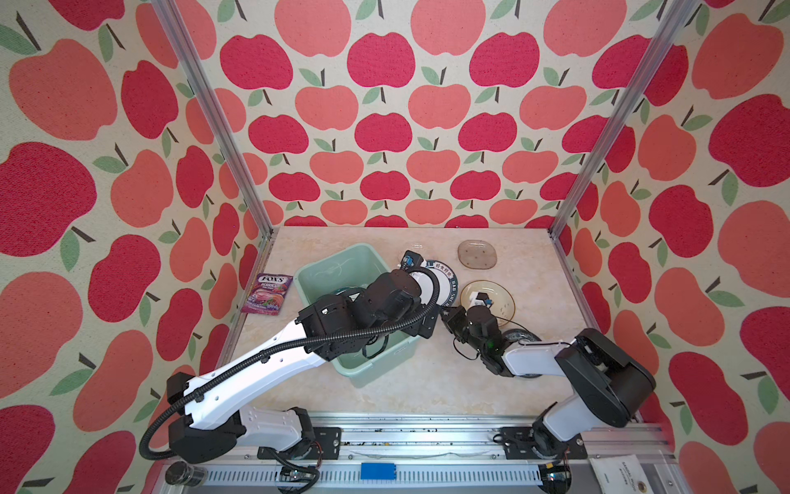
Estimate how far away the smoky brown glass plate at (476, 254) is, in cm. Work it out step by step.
Actual size ≈ 15.3 cm
Edges: (457, 254), (496, 254)
Apparent size = 496 - 457 = 39 px
Focal length ≈ 300 px
Distance = focal length × actual size / apparent size = 300 × 15.3 / 39 = 117.7 cm
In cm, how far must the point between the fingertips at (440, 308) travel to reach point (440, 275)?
10.6
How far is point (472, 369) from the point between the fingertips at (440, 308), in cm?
19.5
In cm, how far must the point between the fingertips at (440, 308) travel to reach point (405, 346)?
22.7
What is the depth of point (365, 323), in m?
0.442
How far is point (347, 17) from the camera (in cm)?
75.4
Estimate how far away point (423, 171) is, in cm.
108.1
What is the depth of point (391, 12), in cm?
75.1
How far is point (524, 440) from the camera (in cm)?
75.5
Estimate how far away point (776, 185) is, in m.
0.535
